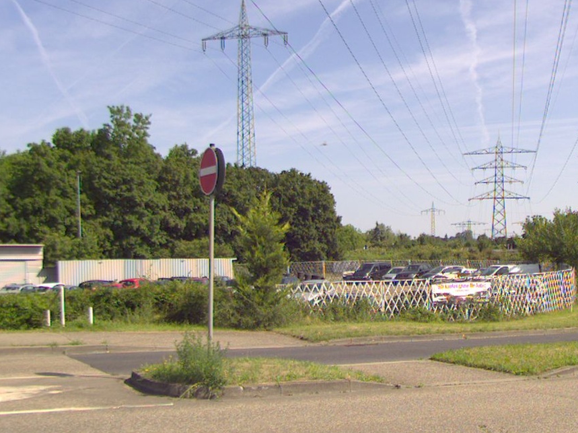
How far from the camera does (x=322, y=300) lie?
21768 millimetres

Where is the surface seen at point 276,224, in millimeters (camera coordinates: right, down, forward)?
(-339, 261, 19857)

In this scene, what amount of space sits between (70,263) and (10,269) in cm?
469

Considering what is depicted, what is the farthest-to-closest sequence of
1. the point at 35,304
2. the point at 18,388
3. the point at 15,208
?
the point at 15,208, the point at 35,304, the point at 18,388

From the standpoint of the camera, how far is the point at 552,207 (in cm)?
3504

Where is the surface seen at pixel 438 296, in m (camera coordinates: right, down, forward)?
(5.83, 2.95, 25.15)

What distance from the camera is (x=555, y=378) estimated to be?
32.0 feet

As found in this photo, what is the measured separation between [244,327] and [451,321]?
22.8 ft

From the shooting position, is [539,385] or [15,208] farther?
[15,208]

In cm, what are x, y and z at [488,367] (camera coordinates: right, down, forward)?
(345, 249, 1095)

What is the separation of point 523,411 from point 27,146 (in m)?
79.4

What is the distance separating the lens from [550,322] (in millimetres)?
21519

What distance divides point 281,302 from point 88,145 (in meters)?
67.5

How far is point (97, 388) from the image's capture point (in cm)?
810

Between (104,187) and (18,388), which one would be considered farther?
(104,187)

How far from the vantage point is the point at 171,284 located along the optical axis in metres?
21.4

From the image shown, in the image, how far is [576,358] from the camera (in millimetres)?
11016

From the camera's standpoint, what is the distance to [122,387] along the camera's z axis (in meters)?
8.18

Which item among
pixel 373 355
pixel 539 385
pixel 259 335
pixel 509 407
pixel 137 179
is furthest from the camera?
pixel 137 179

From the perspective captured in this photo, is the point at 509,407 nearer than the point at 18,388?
Yes

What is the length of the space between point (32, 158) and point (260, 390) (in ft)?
244

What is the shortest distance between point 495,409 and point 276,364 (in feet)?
10.9

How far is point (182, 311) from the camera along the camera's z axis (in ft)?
67.4
